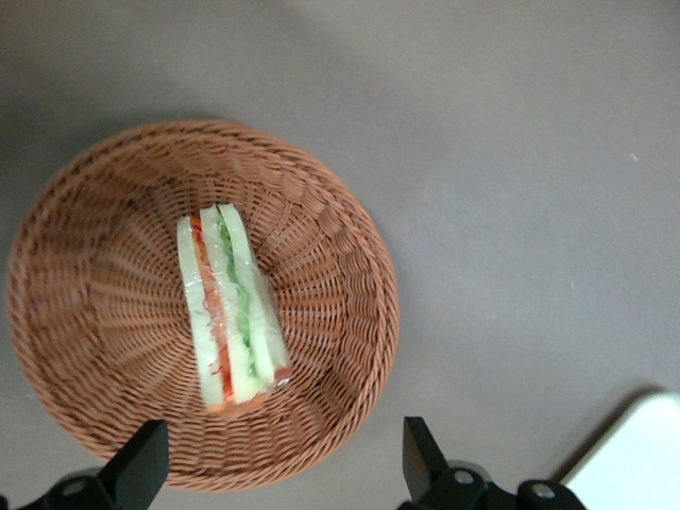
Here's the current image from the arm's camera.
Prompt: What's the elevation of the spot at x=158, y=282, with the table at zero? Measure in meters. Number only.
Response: 0.017

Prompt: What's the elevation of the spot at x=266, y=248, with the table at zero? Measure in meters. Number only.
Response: 0.017

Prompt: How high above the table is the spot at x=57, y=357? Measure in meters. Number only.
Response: 0.039

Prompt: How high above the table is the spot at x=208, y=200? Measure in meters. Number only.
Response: 0.017

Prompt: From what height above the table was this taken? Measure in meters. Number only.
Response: 0.350

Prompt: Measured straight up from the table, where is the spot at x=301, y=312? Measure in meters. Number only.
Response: 0.016

